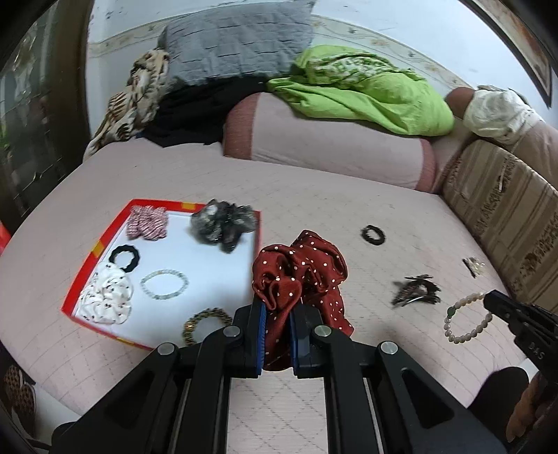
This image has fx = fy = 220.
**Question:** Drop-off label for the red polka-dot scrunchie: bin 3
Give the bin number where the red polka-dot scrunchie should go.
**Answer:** Bin 3

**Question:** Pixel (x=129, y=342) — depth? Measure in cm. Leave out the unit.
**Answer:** 17.3

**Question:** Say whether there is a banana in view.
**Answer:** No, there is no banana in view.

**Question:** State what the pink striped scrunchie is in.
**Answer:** The pink striped scrunchie is in the shallow white tray with a red and yellow rim.

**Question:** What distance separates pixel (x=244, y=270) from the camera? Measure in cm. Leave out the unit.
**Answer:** 30.5

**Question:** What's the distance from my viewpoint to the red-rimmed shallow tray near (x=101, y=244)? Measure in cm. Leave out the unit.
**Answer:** 26.1

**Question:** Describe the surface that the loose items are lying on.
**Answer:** A beige, finely patterned fabric surface

